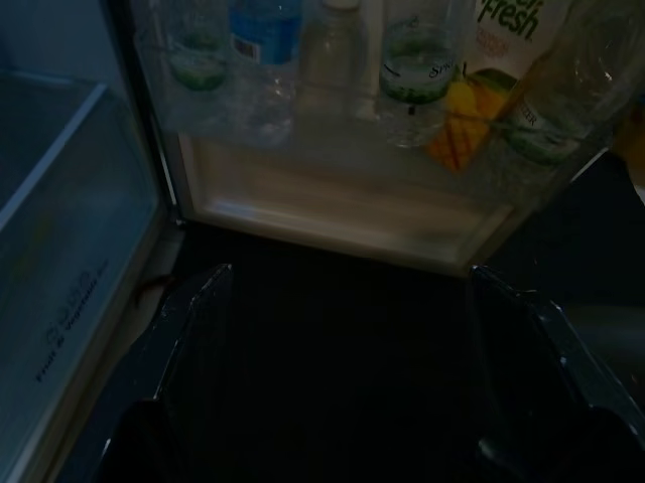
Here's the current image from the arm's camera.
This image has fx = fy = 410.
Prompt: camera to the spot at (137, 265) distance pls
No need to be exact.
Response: 61 cm

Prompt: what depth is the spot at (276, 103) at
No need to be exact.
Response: 38 cm

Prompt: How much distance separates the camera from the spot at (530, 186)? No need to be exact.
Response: 41 cm

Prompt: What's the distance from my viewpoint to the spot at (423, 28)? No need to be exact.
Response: 32 cm

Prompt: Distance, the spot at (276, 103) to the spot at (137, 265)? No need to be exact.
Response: 36 cm

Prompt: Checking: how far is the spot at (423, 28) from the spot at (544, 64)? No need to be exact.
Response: 11 cm

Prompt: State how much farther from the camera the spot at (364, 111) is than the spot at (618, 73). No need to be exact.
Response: 8 cm

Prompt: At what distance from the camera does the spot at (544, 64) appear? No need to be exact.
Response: 34 cm

